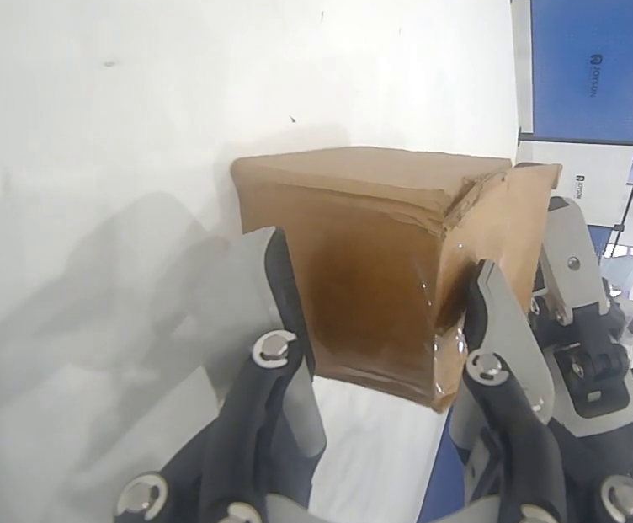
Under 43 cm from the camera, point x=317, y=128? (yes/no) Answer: Yes.
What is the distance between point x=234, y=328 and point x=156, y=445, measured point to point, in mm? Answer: Roughly 63 mm.
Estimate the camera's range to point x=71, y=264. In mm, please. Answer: Roughly 111 mm.
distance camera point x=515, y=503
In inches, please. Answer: Roughly 2.4 in.
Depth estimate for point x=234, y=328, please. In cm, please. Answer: Roughly 10.7 cm.
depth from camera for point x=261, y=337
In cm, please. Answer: Roughly 10.3 cm.
